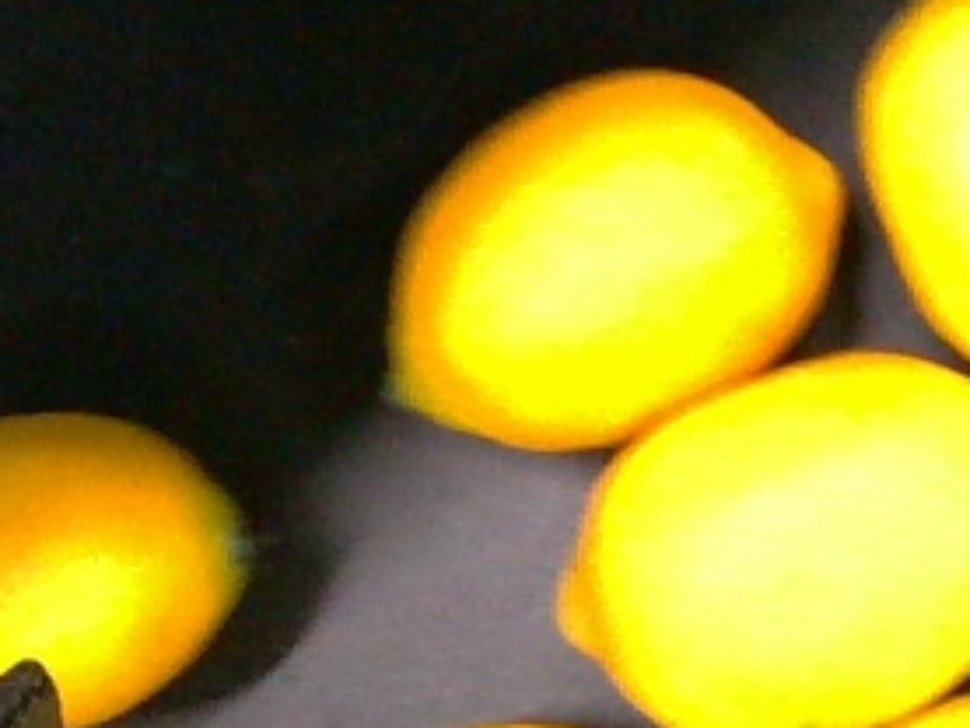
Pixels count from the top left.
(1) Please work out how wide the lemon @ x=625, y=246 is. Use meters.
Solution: roughly 0.060 m
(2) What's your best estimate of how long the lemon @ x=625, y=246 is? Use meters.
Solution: roughly 0.084 m
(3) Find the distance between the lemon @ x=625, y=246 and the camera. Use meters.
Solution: roughly 0.232 m
